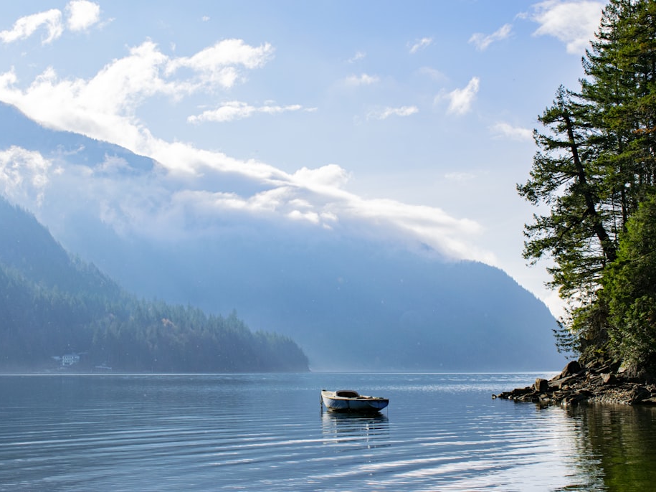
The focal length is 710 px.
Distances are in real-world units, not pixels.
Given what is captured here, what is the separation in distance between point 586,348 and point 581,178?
1800 centimetres

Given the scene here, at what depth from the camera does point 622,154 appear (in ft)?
170

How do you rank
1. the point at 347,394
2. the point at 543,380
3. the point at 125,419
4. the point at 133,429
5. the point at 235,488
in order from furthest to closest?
the point at 543,380, the point at 347,394, the point at 125,419, the point at 133,429, the point at 235,488

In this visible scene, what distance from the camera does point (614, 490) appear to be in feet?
73.2

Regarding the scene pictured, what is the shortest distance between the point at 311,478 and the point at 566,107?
46992 mm

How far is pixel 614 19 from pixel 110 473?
171 feet

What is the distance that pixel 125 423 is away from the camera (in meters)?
52.9

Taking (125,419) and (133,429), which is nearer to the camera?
(133,429)

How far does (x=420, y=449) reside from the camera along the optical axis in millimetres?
35583

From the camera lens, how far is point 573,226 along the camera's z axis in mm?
62422

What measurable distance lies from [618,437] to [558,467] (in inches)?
372

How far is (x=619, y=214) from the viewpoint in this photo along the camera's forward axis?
60960 mm

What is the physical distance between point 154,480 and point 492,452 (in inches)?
631

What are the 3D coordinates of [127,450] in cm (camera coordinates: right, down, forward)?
(-1033, 1057, 3636)

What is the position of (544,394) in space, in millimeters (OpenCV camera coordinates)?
(22520, 15477, 73745)

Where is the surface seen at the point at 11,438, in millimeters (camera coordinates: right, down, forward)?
(-19133, 11649, 42547)

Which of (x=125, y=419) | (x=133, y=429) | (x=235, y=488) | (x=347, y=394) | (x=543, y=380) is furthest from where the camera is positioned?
(x=543, y=380)

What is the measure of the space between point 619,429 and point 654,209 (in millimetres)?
17975

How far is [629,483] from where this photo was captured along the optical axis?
76.4ft

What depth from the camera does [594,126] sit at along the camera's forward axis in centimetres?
6150

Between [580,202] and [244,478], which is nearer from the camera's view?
[244,478]

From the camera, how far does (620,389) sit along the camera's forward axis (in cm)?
6021
